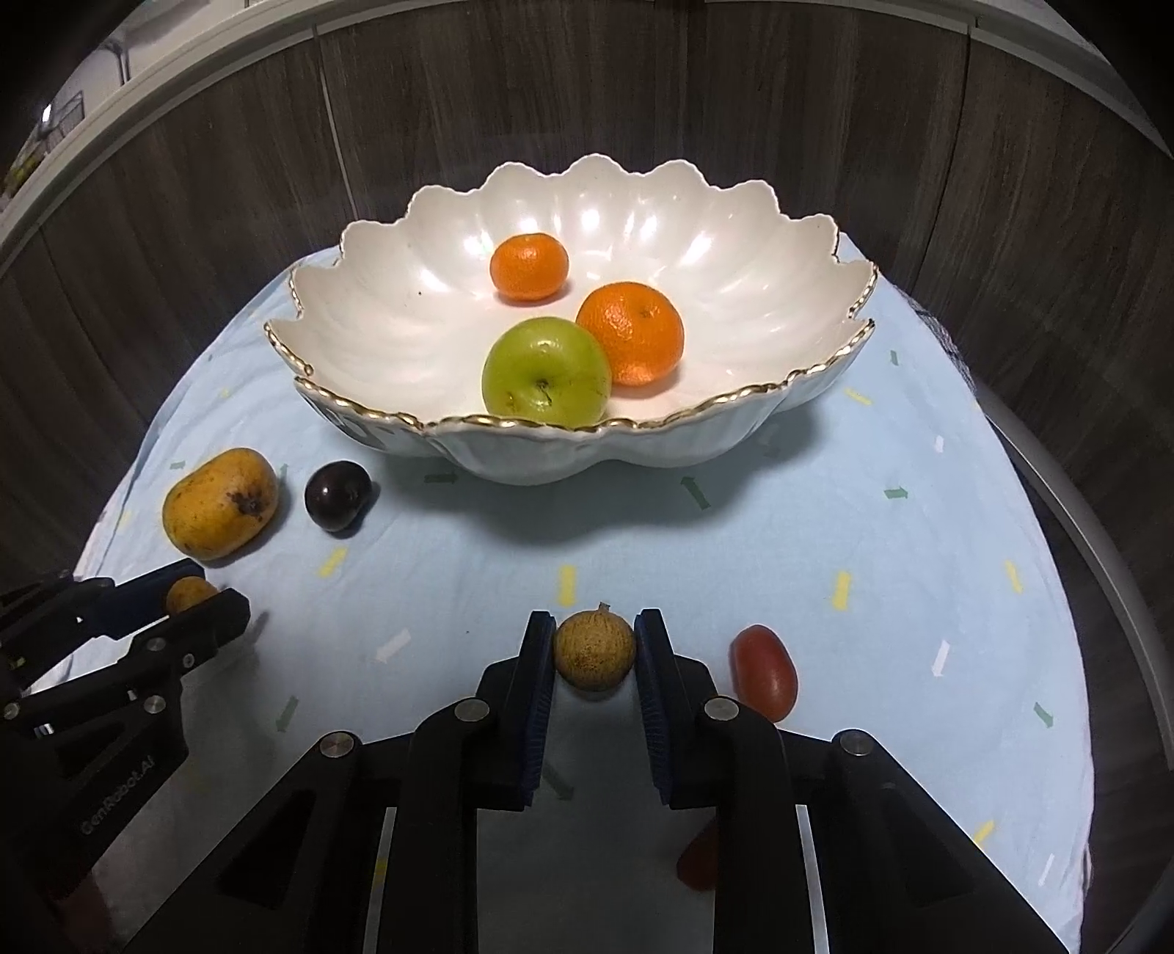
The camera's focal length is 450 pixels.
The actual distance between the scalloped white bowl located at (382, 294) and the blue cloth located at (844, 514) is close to 26.8cm.
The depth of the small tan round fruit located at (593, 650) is 10.7cm.
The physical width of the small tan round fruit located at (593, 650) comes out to 2.3cm.
